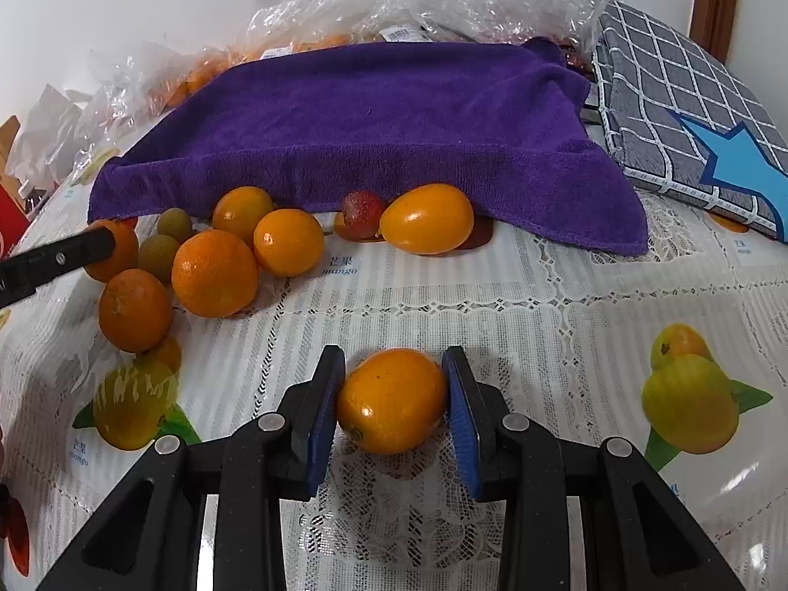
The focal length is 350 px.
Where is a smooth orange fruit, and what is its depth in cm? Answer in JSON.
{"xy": [390, 405], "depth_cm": 9.5}
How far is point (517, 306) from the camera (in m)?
0.141
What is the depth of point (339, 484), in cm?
10.0
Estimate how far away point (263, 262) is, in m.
0.151
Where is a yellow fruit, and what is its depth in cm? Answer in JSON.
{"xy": [431, 220], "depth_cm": 14.9}
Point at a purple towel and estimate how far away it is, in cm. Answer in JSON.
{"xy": [315, 127], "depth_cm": 25.6}
